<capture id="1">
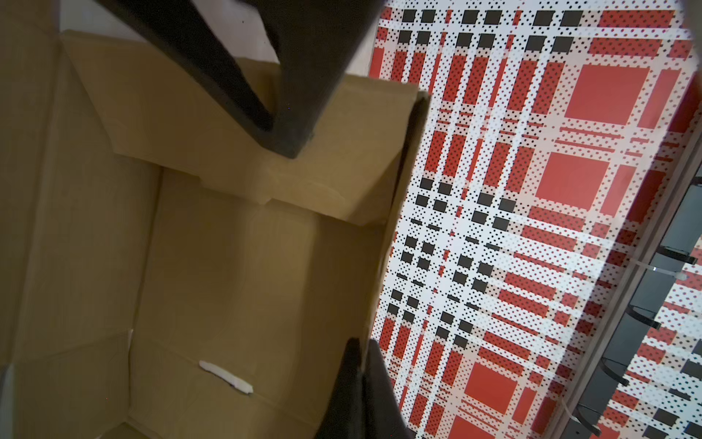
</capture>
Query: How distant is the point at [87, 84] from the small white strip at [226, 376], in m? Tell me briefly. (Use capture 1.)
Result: Roughly 0.15 metres in a straight line.
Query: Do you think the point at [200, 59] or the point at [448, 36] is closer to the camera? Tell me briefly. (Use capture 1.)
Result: The point at [200, 59] is nearer the lens.
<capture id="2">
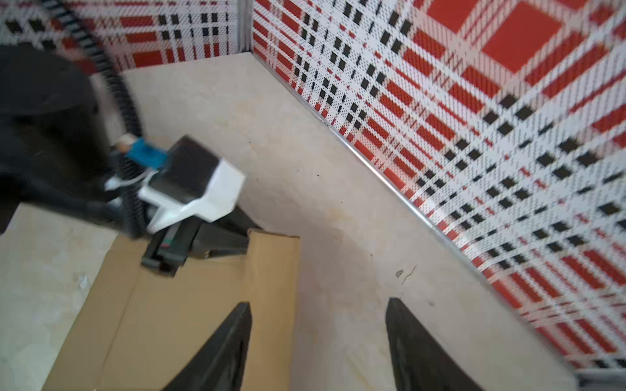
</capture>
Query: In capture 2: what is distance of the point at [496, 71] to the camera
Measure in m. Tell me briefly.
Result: The point at [496, 71] sits about 0.37 metres away.
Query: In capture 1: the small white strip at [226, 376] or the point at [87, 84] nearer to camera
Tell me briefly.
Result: Closer: the point at [87, 84]
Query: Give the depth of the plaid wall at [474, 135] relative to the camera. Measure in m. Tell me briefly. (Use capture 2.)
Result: About 0.44 metres.
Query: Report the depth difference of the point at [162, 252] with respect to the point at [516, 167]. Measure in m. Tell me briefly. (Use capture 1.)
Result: That's about -0.24 metres.
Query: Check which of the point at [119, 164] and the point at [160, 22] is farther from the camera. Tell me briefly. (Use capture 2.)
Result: Looks like the point at [160, 22].
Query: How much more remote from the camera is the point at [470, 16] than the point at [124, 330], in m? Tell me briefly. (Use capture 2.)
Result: Estimated 0.14 metres.
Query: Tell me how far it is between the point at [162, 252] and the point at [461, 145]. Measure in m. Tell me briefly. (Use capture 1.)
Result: ~0.43 metres
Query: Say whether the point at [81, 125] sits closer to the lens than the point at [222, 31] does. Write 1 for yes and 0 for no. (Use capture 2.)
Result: 1
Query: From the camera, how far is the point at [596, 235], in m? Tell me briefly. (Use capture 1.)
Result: About 0.36 metres.
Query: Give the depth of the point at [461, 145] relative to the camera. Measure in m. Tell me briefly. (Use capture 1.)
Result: That's 0.43 metres.
